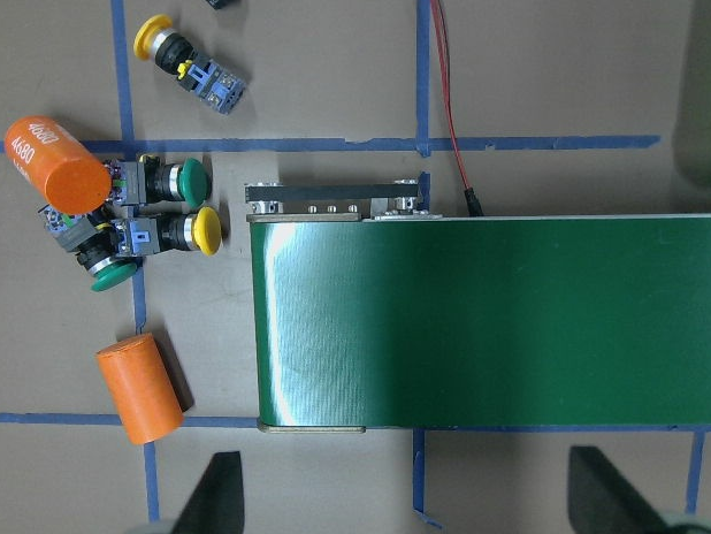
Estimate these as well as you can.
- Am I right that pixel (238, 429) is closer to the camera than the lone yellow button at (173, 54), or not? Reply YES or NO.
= NO
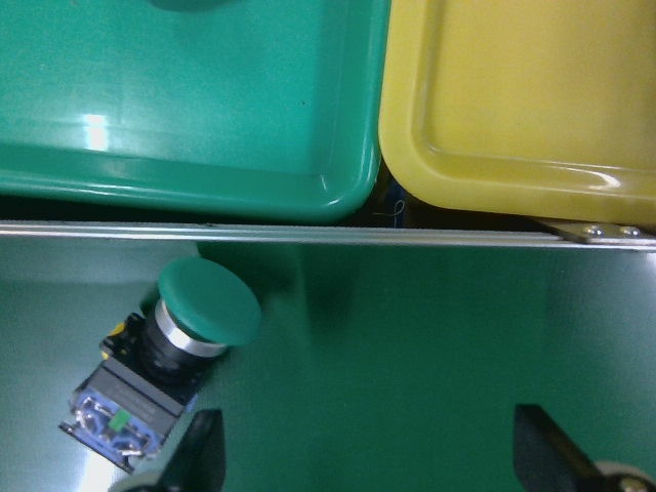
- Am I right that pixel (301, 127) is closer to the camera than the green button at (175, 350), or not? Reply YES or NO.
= NO
